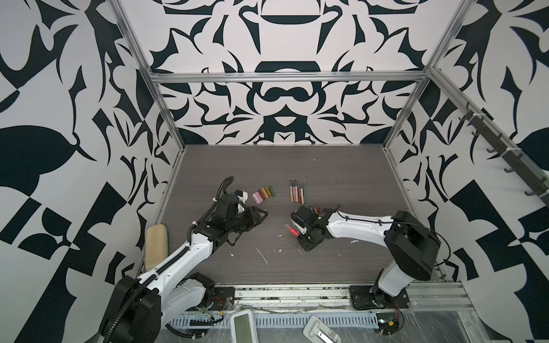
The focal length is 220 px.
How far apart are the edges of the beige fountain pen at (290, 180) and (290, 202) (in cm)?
11.7
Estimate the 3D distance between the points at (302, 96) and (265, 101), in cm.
18.1
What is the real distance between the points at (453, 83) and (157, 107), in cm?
125.7
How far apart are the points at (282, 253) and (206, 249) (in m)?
0.38
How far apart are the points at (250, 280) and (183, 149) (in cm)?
82.4
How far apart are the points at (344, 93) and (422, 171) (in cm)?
51.0
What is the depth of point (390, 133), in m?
1.20
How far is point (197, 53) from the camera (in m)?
0.88
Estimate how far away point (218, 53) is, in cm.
88.3
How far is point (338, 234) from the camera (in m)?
0.61
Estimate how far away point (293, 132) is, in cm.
121.9
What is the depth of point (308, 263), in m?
0.83
